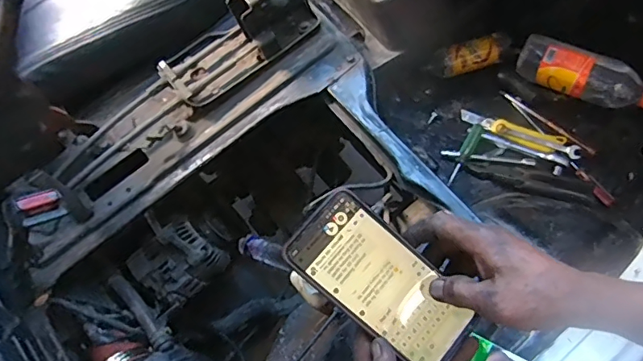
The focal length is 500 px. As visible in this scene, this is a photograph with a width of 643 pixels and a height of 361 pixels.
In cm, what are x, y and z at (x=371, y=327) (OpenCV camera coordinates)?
(4.1, 12.0, 39.7)

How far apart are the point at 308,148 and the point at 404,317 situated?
2.359 feet

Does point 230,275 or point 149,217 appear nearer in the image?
point 149,217

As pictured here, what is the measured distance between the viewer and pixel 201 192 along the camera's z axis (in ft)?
3.08

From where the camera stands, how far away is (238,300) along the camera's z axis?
37.39 inches

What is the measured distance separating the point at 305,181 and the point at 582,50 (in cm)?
60.2

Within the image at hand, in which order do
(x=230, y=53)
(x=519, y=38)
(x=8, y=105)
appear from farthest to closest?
(x=519, y=38), (x=230, y=53), (x=8, y=105)

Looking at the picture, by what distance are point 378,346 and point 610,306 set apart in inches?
7.10

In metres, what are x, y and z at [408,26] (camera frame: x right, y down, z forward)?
(0.165, -0.287, 0.934)

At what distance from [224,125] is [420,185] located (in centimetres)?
29.7

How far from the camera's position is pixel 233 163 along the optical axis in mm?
1085

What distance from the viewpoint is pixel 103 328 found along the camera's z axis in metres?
0.72

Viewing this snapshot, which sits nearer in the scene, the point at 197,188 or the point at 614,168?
the point at 614,168

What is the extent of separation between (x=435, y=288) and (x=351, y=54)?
0.45 m

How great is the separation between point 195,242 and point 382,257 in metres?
0.44

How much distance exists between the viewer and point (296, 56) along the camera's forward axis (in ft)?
2.49

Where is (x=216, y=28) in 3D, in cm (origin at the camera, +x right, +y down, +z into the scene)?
(-15.5, -23.1, 82.2)

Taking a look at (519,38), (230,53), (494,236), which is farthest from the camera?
(519,38)

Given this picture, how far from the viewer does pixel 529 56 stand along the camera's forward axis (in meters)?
0.90

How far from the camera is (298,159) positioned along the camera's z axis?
1.08 meters

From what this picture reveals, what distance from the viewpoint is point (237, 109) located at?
75.2 cm

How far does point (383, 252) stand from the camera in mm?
410

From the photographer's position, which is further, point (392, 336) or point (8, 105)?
point (8, 105)
